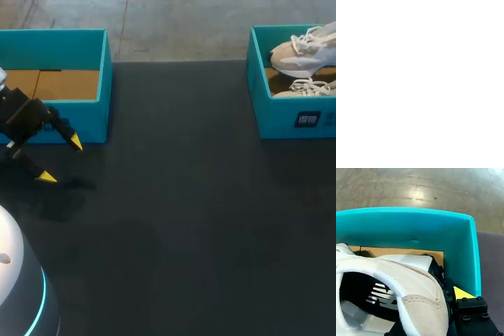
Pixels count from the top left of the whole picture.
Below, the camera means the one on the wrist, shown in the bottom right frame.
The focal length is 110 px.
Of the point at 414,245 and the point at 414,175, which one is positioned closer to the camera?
the point at 414,245

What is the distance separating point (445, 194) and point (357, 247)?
1.31 metres

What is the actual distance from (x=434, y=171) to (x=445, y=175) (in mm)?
181

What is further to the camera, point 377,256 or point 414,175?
point 414,175

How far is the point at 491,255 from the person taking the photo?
27.0 centimetres

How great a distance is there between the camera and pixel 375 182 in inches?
46.48

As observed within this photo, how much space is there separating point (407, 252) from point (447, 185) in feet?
4.62

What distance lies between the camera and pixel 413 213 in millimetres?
122

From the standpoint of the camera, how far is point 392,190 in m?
1.17

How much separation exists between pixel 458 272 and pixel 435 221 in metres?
0.09

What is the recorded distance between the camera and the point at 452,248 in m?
0.19

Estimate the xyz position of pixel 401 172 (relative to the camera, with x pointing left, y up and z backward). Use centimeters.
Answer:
(34.9, 114.9, -124.3)

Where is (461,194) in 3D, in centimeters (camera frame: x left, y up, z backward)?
(-54.1, 81.1, -123.8)

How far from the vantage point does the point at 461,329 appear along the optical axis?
53mm

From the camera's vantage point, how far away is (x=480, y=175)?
1383 mm

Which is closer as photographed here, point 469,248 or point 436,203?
point 469,248

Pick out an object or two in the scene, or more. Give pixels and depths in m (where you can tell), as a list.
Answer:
- shoe [377,281]
- shoebox wall [403,225]: 0.149 m

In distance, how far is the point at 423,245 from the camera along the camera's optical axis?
8.74 inches
